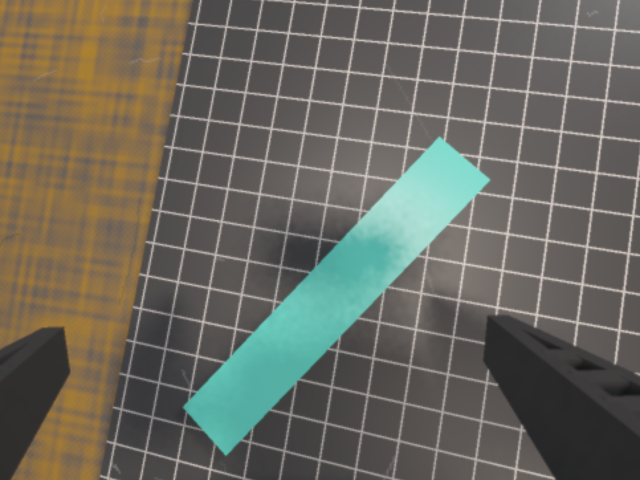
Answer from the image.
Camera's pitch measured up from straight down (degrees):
5 deg
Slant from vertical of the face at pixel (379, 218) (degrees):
90 deg
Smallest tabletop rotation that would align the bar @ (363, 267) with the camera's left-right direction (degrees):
46 deg
